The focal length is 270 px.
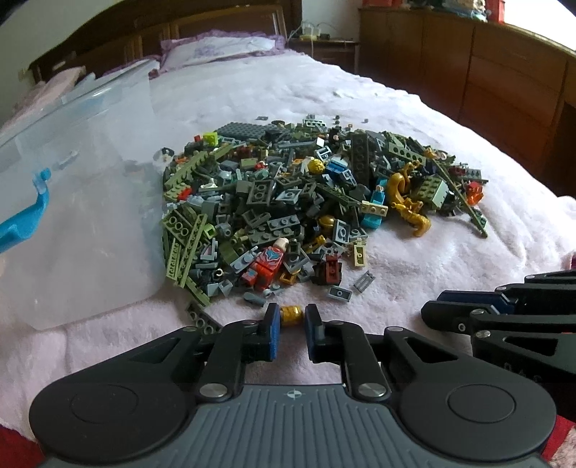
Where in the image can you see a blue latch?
(25, 215)

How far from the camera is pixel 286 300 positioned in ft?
0.625

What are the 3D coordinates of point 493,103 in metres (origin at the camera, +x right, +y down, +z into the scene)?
(0.974, -0.706, 0.909)

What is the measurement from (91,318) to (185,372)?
0.678ft

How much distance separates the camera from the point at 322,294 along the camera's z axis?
192 millimetres

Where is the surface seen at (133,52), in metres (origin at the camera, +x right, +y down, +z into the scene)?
(-1.179, -1.422, 1.314)

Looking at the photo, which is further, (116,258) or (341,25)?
(341,25)

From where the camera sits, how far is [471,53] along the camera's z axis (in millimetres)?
888

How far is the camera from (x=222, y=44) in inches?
54.79

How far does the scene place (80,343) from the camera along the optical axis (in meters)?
0.180

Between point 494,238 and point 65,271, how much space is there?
0.502 m

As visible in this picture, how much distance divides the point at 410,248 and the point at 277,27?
2.100 metres

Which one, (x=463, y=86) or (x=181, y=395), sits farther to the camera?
(x=463, y=86)

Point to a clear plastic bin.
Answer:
(72,201)

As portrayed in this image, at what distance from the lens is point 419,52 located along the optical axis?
1.232 meters

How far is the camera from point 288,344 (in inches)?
6.96

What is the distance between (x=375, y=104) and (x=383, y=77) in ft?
4.844

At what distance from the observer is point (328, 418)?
0.166ft

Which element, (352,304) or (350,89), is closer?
(352,304)
